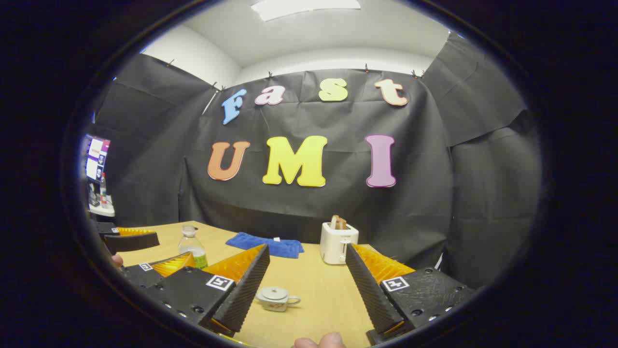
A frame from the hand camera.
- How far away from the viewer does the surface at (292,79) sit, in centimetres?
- That's 103.0 centimetres.
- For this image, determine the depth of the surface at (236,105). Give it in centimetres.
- Approximately 105.0 centimetres.
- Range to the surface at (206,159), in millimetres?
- It's 930 millimetres away.
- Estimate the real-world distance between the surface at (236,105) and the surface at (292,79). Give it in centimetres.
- The distance is about 52.8 centimetres.
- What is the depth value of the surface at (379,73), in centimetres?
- 90.0 centimetres, roughly.
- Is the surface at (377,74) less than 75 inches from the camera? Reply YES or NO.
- YES.
